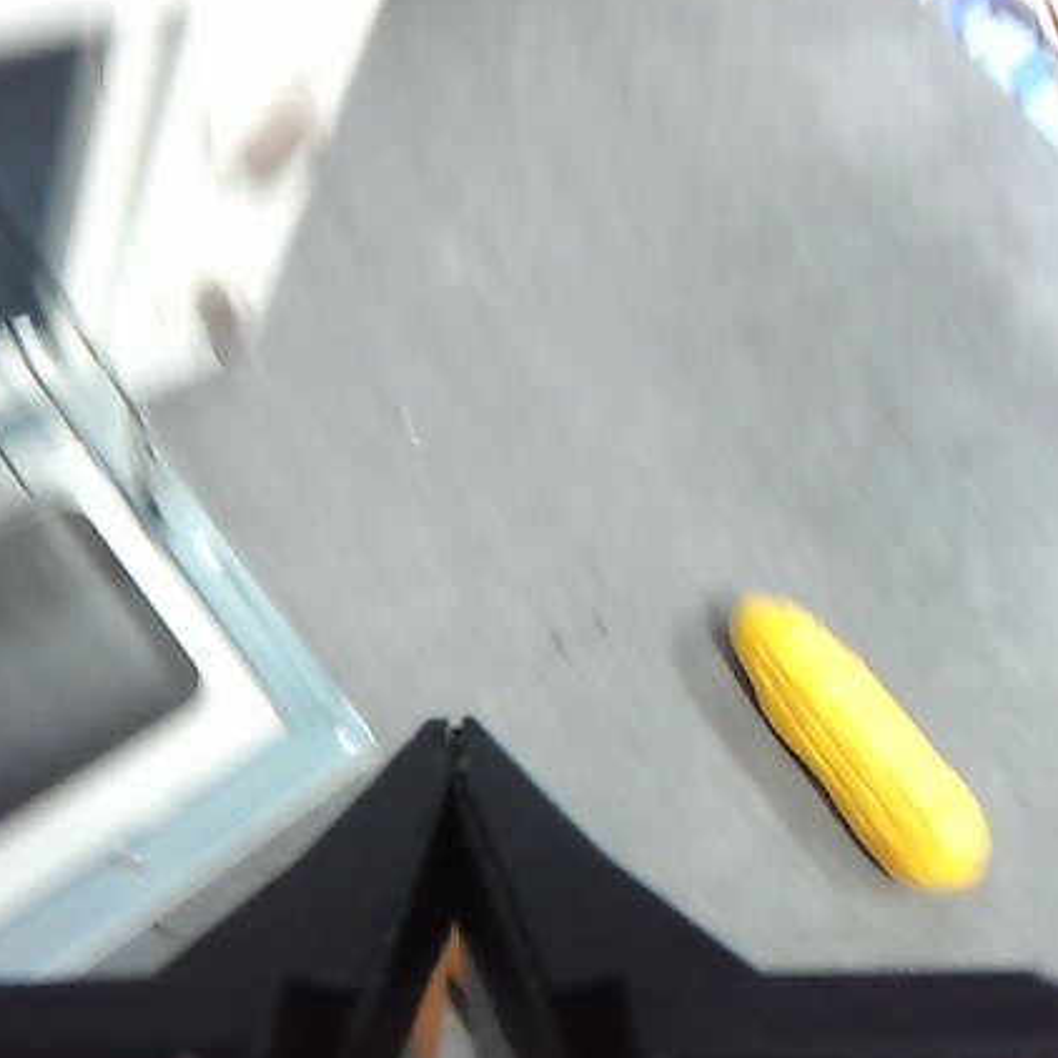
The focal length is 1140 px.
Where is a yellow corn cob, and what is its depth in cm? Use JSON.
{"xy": [901, 801], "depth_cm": 45.7}
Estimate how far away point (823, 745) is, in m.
0.471
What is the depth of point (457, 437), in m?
0.504
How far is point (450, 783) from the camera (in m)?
0.111
